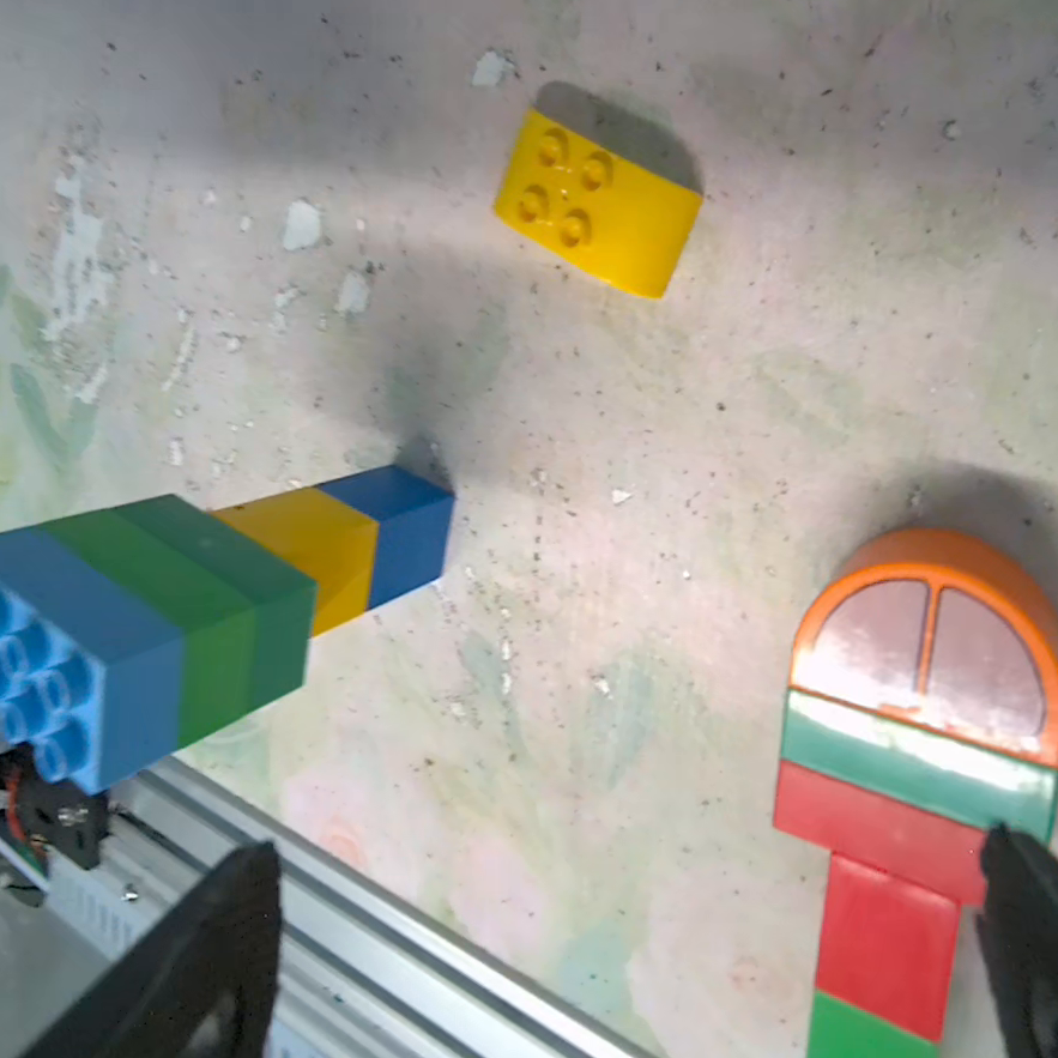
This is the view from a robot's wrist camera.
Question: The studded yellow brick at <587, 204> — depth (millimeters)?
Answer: Maybe 232 mm.

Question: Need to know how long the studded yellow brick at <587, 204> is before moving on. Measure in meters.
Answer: Probably 0.058 m.

